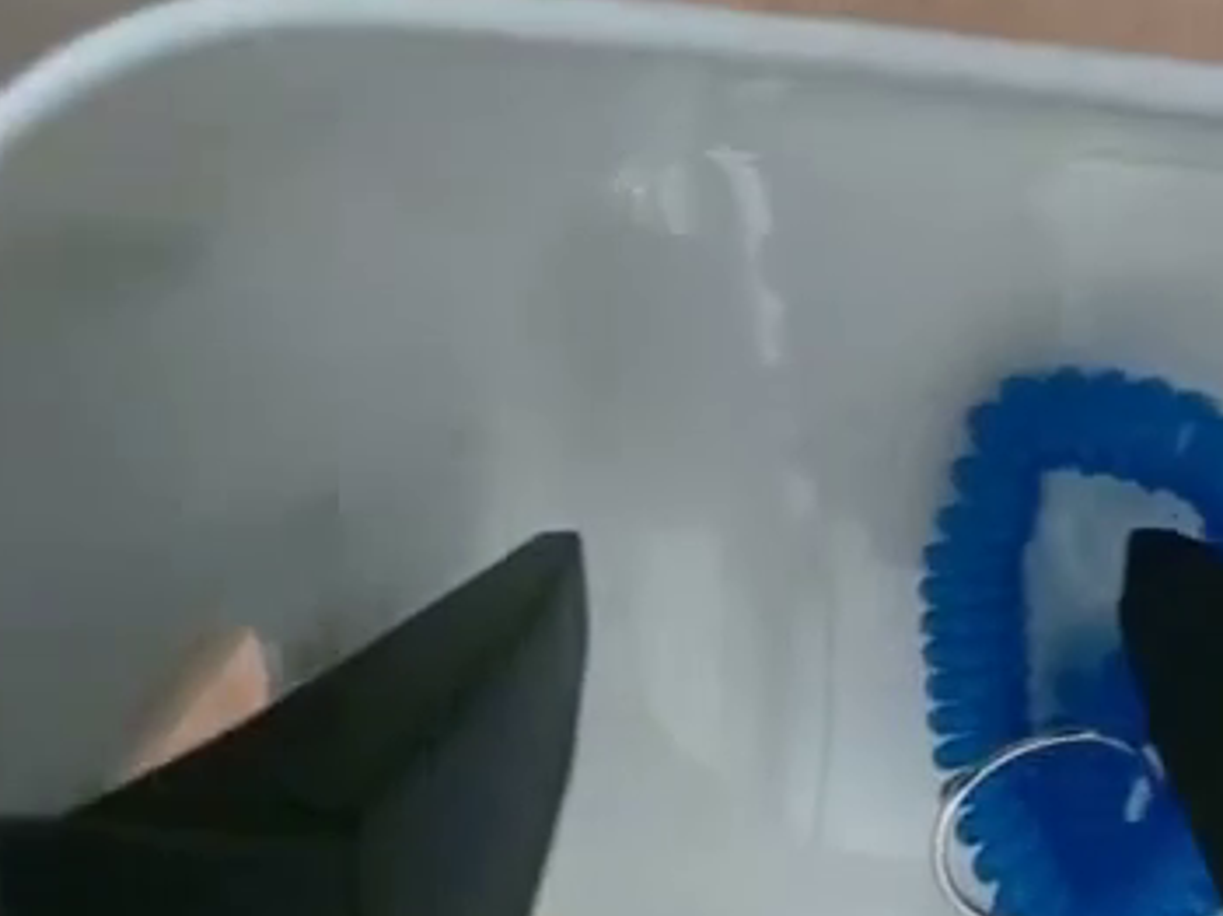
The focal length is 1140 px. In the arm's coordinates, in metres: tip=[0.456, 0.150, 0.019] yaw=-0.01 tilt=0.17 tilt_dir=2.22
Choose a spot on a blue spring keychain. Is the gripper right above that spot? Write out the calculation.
Blue spring keychain: pixel (1091, 865)
Where the gripper would land: (845, 550)
Error right in the picture ~ 0.025 m
Error up in the picture ~ -0.030 m
Picture right, in the arm's axes = (cos(yaw), sin(yaw)) = (cos(-0.01), sin(-0.01)) = (1.000, -0.010)
Picture up, in the arm's axes = (-sin(yaw), cos(yaw)) = (0.010, 1.000)
Move = error right * picture right + error up * picture up = 0.025 * (1.000, -0.010) + (-0.030) * (0.010, 1.000) = (0.025, -0.030) m
Target = tip + move = (0.456, 0.150) + (0.025, -0.030) = (0.481, 0.120) m
Length of the move = sqrt(0.025**2 + (-0.030)**2) = 0.039 m
Lined up (within 0.02 m)? 0.039 >= 0.02, so no
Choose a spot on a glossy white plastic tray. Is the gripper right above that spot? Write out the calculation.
Glossy white plastic tray: pixel (487, 256)
Where the gripper would land: (845, 550)
Error right in the picture ~ -0.034 m
Error up in the picture ~ 0.031 m
Picture right, in the arm's axes = (cos(yaw), sin(yaw)) = (cos(-0.01), sin(-0.01)) = (1.000, -0.010)
Picture up, in the arm's axes = (-sin(yaw), cos(yaw)) = (0.010, 1.000)
Move = error right * picture right + error up * picture up = -0.034 * (1.000, -0.010) + 0.031 * (0.010, 1.000) = (-0.034, 0.031) m
Target = tip + move = (0.456, 0.150) + (-0.034, 0.031) = (0.422, 0.181) m
Length of the move = sqrt((-0.034)**2 + 0.031**2) = 0.046 m
Lined up (within 0.02 m)? 0.046 >= 0.02, so no
